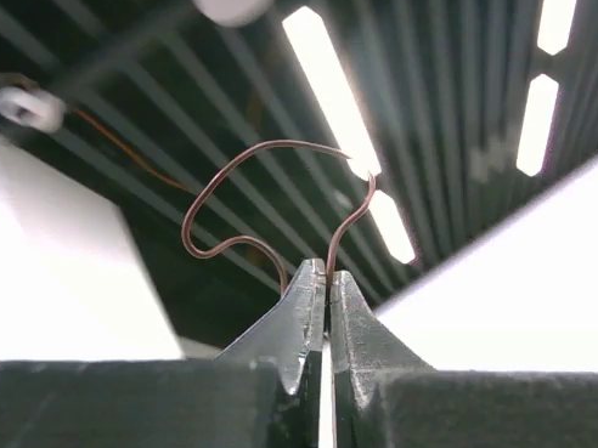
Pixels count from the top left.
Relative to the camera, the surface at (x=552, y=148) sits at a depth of 133.2 in.
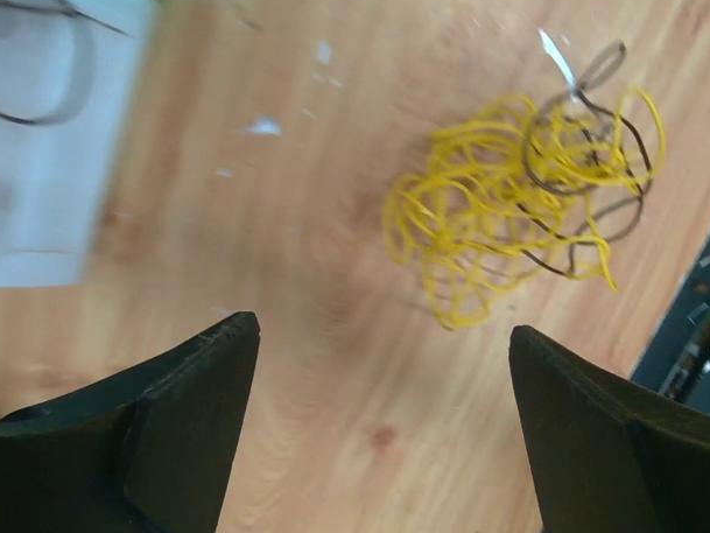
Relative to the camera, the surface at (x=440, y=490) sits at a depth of 11.3 in.
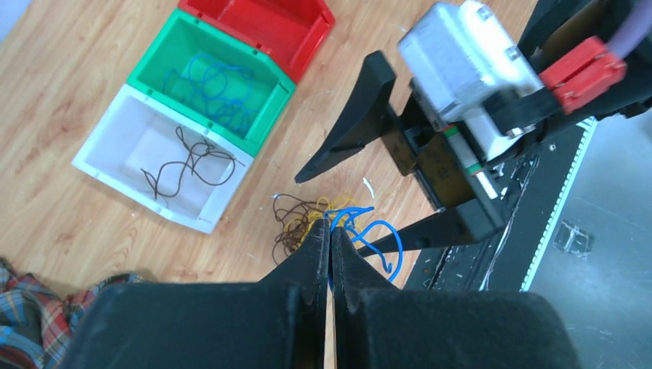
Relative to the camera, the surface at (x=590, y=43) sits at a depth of 4.6 in.
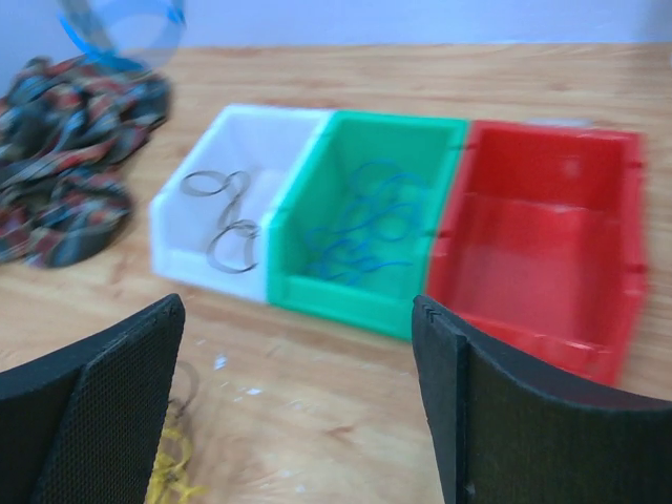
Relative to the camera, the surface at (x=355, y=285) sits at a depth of 15.3 in.
